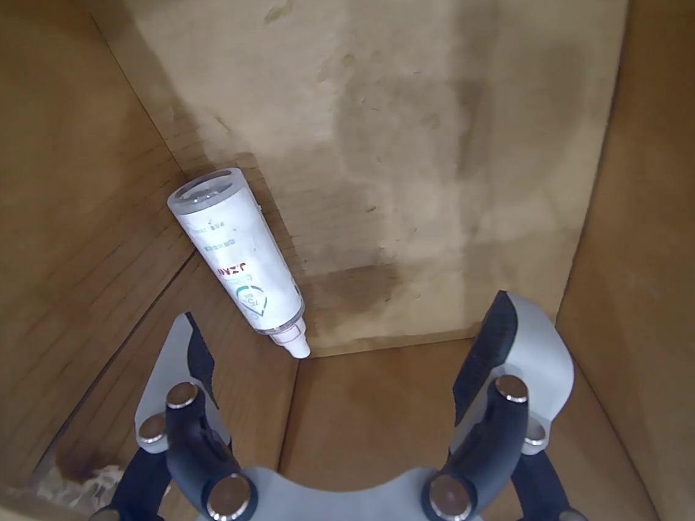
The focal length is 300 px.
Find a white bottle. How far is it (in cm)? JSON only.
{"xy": [239, 260], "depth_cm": 16.4}
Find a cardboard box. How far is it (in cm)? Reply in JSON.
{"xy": [62, 173], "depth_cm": 10.4}
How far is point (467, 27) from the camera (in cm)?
11.9
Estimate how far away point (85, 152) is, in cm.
11.4
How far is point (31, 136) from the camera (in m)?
0.094
